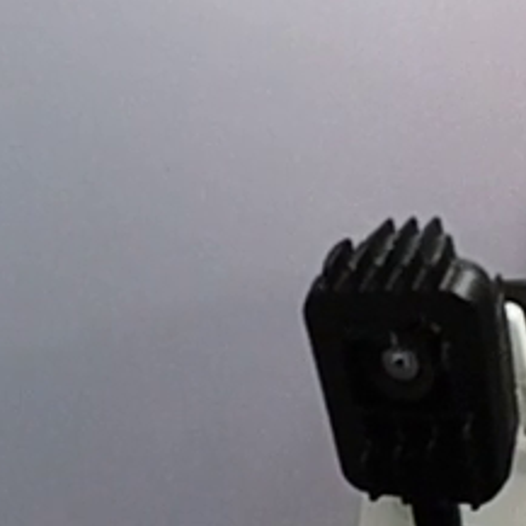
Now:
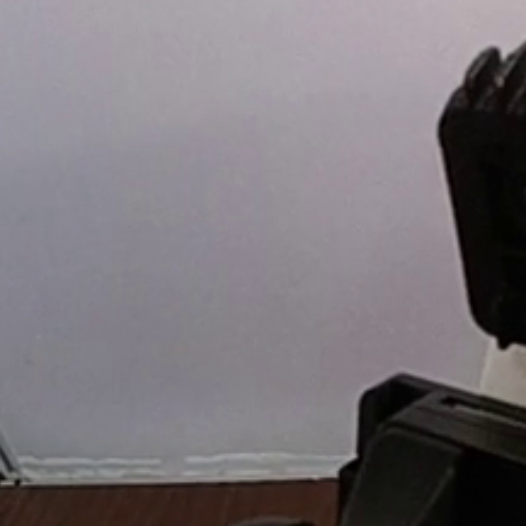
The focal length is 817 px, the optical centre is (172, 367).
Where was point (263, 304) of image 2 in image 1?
[191, 489]
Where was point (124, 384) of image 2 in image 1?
out of view
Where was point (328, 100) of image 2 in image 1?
[241, 294]
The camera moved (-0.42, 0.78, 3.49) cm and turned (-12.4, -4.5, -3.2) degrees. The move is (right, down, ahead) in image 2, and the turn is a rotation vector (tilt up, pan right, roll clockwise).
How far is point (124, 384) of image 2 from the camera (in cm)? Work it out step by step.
In image 1: out of view, so can't triangulate
Depth ≈ 80.7 cm
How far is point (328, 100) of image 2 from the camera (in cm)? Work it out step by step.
In image 1: (241, 294)
Lens distortion: too large to triangulate
Depth ≈ 57.6 cm
